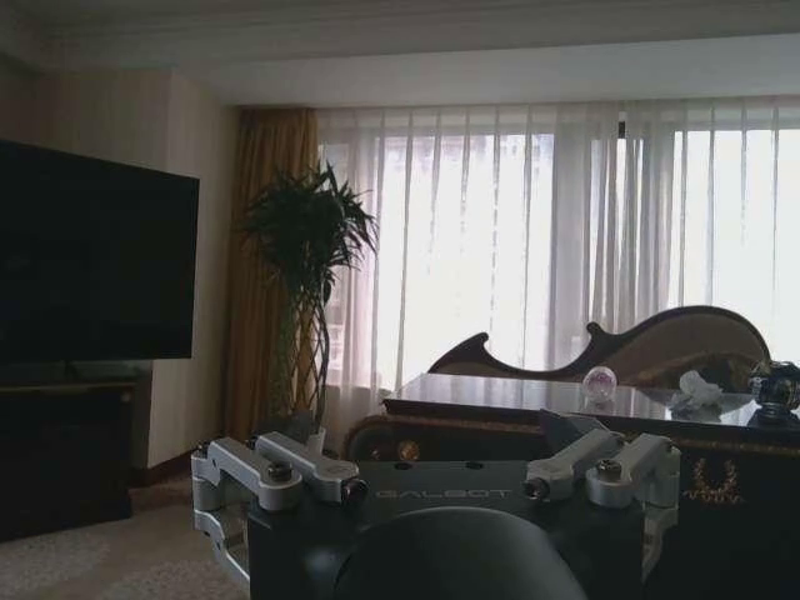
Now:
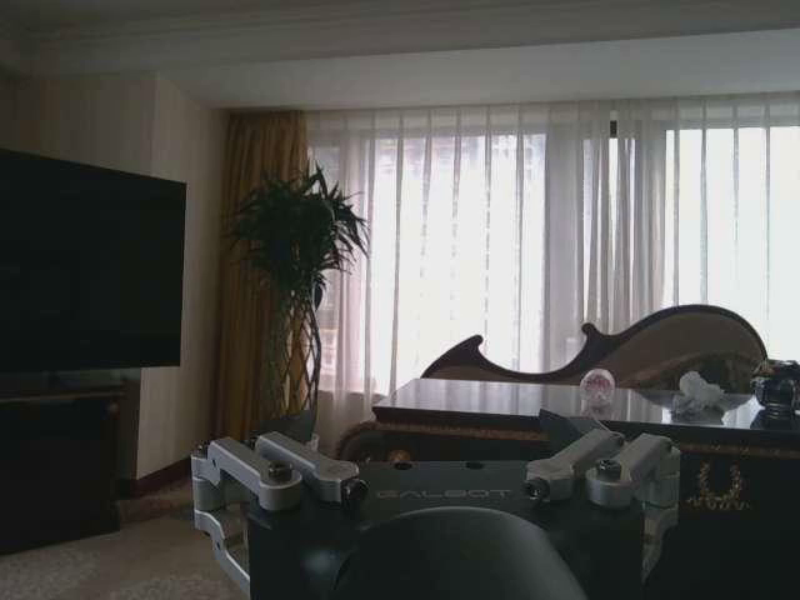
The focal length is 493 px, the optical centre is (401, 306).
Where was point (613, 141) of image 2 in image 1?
[621, 142]
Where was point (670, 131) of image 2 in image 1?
[678, 133]
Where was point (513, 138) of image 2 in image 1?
[521, 137]
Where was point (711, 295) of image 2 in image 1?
[716, 297]
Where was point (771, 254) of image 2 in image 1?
[777, 256]
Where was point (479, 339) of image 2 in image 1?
[485, 336]
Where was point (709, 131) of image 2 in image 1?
[717, 133]
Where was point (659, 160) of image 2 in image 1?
[667, 161]
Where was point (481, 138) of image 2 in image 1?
[490, 136]
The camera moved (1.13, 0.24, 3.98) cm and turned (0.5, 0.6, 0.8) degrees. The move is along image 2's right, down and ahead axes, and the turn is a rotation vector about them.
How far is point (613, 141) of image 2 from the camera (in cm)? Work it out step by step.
Same point in image 1: (621, 142)
Lens distortion: small
Corrected for the turn = (621, 142) rotated by (-0.5, -0.6, -0.8) degrees = (612, 145)
Disparity in y = 145 - 141 = 4 px, too small to triangulate
Estimated depth ≈ 305.9 cm
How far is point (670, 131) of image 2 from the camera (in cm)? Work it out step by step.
Same point in image 1: (678, 133)
Lens distortion: small
Corrected for the turn = (678, 133) rotated by (-0.5, -0.6, -0.8) degrees = (668, 135)
Disparity in y = 135 - 131 = 4 px, too small to triangulate
Estimated depth ≈ 298.2 cm
